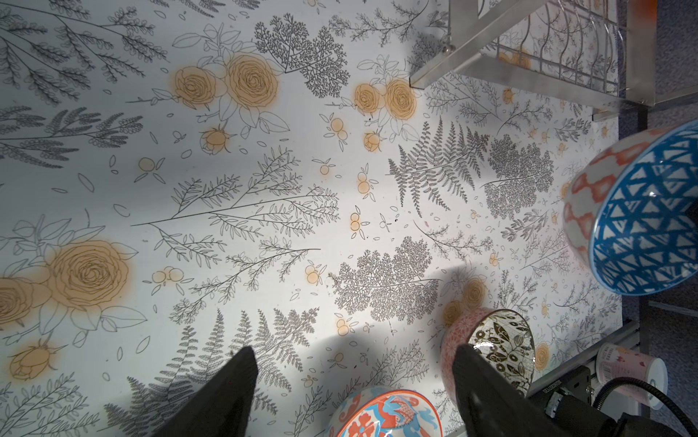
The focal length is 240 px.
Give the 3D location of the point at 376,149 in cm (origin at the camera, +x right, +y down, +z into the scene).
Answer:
(2.5, -6.5, 25.2)

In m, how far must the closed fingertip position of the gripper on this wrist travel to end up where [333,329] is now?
0.15

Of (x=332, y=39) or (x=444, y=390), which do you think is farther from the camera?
(x=444, y=390)

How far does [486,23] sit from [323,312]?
0.26m

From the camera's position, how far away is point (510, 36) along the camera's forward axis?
0.33 meters

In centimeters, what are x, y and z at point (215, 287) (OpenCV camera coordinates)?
(-10.9, 5.3, 19.5)

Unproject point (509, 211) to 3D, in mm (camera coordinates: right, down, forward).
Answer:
(216, -7, 337)

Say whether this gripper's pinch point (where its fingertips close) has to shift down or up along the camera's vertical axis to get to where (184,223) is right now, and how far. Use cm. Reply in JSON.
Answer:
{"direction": "up", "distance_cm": 4.6}

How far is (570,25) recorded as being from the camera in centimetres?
38.6

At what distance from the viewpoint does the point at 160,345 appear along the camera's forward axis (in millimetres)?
181

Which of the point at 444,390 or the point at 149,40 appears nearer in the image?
the point at 149,40

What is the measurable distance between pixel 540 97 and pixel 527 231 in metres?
0.19

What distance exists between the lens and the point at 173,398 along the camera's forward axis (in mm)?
185

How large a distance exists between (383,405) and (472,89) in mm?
350

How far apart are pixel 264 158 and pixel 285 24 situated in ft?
0.36

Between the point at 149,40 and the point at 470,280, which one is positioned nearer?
the point at 149,40

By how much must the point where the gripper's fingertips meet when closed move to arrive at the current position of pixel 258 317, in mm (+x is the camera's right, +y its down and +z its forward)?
(-80, 29, 113)

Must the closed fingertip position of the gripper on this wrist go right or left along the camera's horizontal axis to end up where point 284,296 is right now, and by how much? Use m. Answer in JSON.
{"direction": "left", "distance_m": 0.060}

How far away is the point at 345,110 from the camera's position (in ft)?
0.78

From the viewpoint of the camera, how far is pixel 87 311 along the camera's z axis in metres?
0.16

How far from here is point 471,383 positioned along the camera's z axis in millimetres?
76

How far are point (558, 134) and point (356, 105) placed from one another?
34.5cm

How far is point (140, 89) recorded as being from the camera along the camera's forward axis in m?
0.17

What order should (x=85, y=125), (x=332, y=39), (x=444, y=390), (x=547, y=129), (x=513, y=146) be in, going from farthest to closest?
1. (x=547, y=129)
2. (x=513, y=146)
3. (x=444, y=390)
4. (x=332, y=39)
5. (x=85, y=125)

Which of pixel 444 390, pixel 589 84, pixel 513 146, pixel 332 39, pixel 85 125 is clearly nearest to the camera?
pixel 85 125

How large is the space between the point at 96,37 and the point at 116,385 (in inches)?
8.74

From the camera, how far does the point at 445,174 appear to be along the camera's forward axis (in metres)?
0.29
